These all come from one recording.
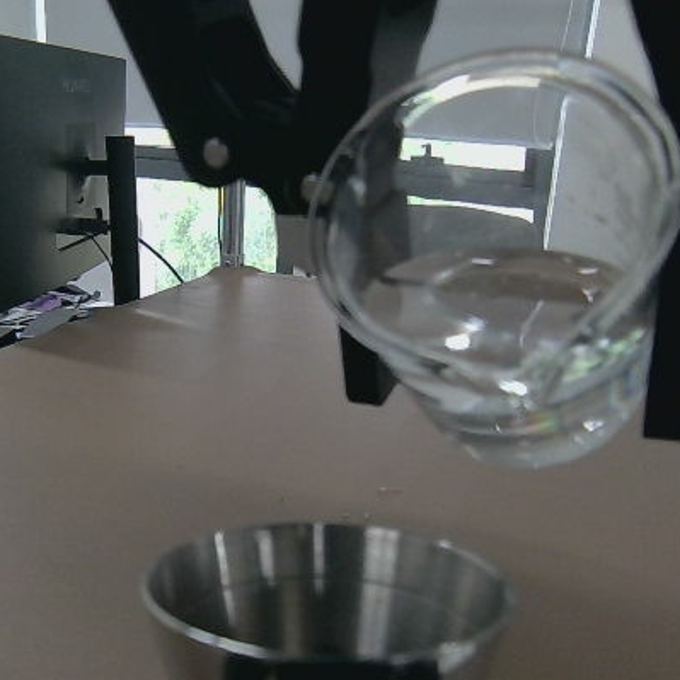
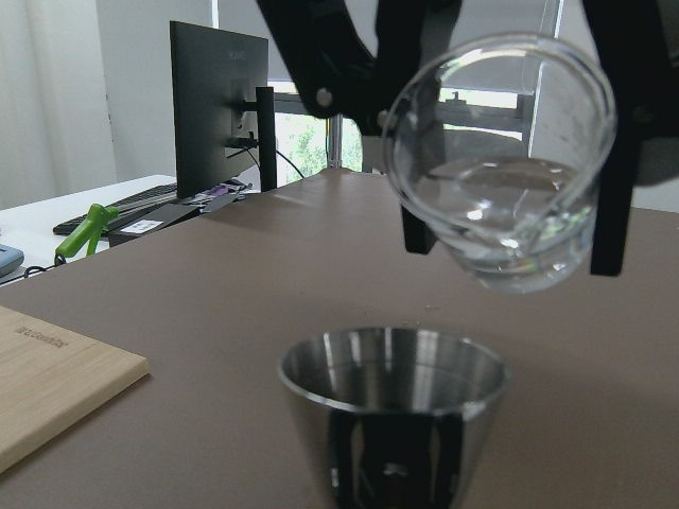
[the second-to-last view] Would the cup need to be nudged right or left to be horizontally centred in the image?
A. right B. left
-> B
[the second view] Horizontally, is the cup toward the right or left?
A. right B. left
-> A
